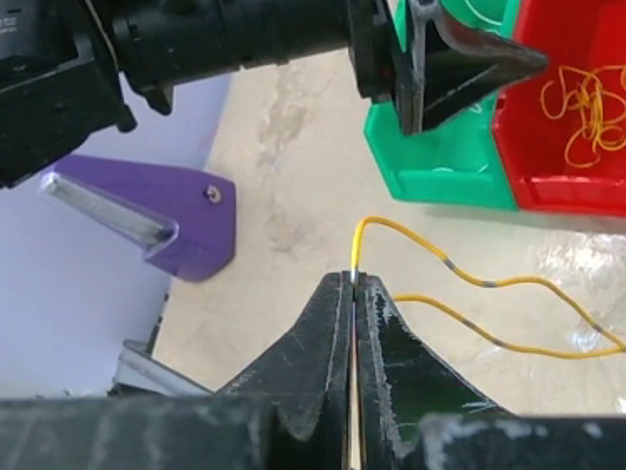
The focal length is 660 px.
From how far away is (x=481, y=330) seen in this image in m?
0.466

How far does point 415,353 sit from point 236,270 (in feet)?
2.110

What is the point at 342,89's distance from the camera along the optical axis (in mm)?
669

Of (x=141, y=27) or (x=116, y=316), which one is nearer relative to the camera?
(x=141, y=27)

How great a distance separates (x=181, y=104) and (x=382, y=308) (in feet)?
2.692

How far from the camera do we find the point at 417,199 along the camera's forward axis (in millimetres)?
508

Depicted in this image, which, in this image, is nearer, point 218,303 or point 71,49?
point 71,49

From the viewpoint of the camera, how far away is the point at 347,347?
99mm

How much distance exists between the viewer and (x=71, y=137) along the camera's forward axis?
303 mm

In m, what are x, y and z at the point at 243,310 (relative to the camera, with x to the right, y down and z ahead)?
(-0.072, 0.078, 0.702)

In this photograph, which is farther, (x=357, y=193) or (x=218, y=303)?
(x=218, y=303)

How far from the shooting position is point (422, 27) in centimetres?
26.0

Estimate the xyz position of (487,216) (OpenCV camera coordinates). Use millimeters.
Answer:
(132, -14, 489)

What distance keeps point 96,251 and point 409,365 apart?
80.5cm

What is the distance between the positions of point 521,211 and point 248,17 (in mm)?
264

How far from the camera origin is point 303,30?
29.7 centimetres

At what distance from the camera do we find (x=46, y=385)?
824mm

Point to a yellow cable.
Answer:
[569, 301]
